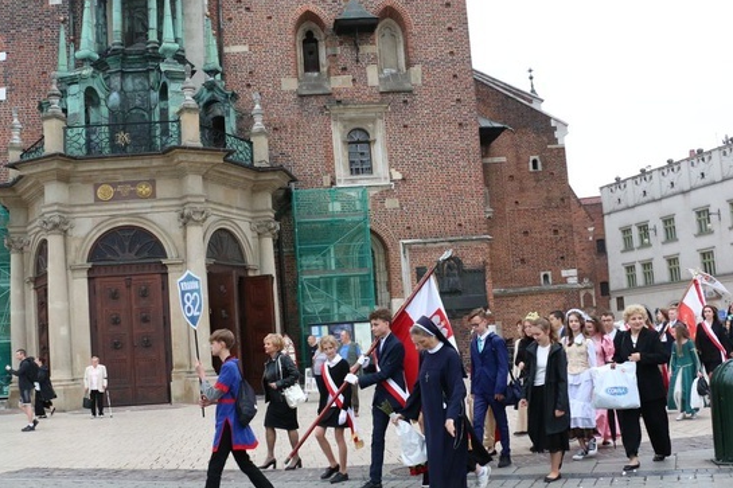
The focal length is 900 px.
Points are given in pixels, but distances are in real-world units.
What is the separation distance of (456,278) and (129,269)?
10.5 metres

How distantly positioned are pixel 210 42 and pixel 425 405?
22012mm

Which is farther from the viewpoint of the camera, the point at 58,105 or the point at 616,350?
the point at 58,105

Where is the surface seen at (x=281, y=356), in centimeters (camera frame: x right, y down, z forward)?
(-101, 135, 1066)

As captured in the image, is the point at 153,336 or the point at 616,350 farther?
the point at 153,336

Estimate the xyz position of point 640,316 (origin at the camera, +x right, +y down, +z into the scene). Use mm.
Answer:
(3094, 823, 10250)

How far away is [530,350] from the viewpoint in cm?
978

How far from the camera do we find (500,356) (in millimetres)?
10740

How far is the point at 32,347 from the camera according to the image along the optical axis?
24.1m

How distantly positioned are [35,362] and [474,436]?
13841 millimetres

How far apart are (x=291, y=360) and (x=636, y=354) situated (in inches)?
156

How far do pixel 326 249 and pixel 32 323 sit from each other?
28.6 ft

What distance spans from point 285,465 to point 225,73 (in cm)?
1990

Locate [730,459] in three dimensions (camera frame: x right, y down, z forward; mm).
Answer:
(3773, 2232, 9392)

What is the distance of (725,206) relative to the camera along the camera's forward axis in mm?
61183

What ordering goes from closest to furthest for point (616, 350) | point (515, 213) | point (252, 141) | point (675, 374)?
1. point (616, 350)
2. point (675, 374)
3. point (252, 141)
4. point (515, 213)

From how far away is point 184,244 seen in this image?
22.5m

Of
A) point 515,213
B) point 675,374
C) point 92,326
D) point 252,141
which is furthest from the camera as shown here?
point 515,213

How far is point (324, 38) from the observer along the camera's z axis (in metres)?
29.5

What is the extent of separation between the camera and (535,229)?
108ft

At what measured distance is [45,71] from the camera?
28.6 meters

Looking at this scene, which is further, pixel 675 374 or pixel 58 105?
pixel 58 105

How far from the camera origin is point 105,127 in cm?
2387
